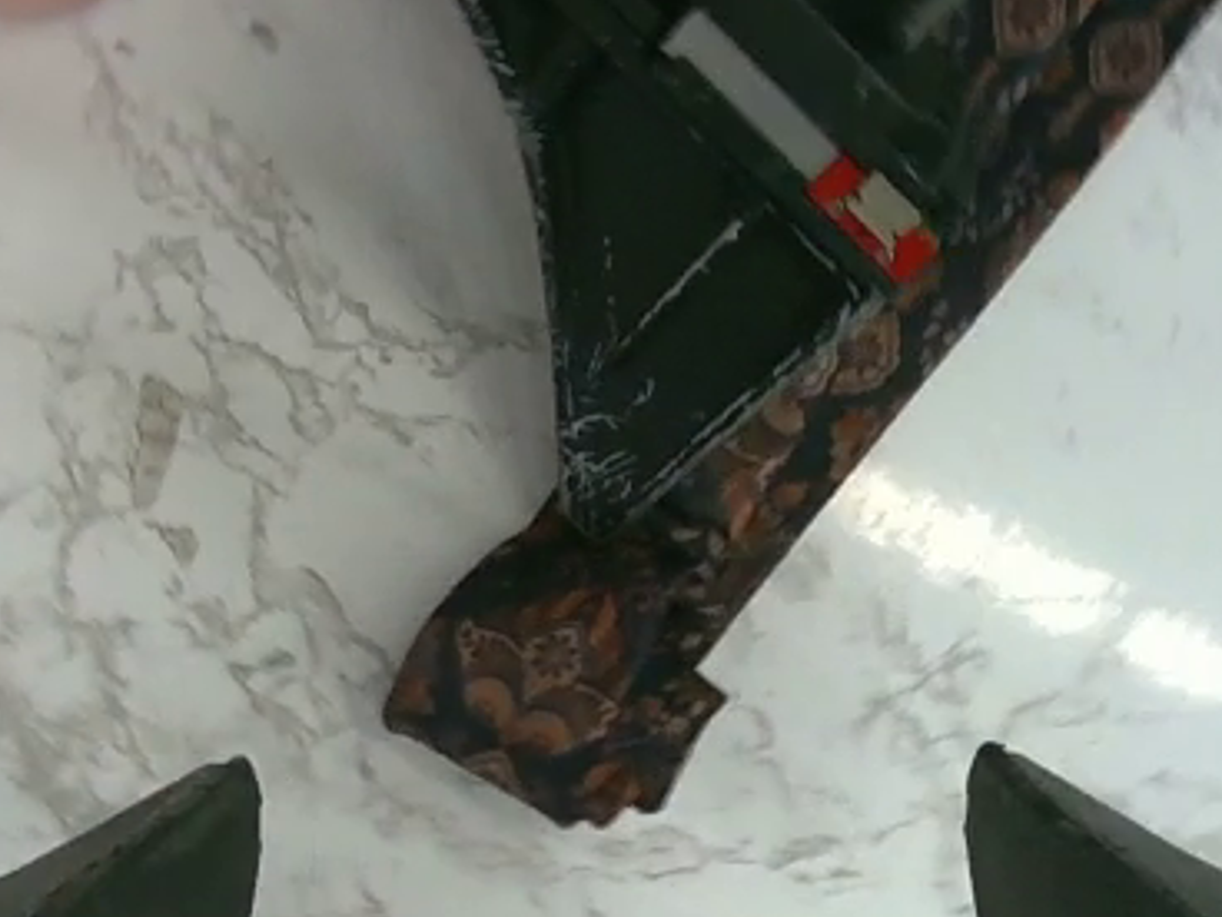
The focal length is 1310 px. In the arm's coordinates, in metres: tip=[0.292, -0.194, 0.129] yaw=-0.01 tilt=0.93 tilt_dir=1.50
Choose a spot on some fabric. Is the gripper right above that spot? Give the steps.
Fabric: pixel (556, 679)
Where the gripper would land: (579, 754)
Error right in the picture: about -0.004 m
Error up in the picture: about 0.014 m
Picture right, in the arm's axes = (cos(yaw), sin(yaw)) = (cos(-0.01), sin(-0.01)) = (1.000, -0.010)
Picture up, in the arm's axes = (-sin(yaw), cos(yaw)) = (0.010, 1.000)
Move = error right * picture right + error up * picture up = -0.004 * (1.000, -0.010) + 0.014 * (0.010, 1.000) = (-0.004, 0.014) m
Goal = tip + move = (0.292, -0.194) + (-0.004, 0.014) = (0.288, -0.180) m
Distance to move = sqrt((-0.004)^2 + 0.014^2) = 0.015 m
Lined up (within 0.02 m)? 0.015 < 0.02, so yes
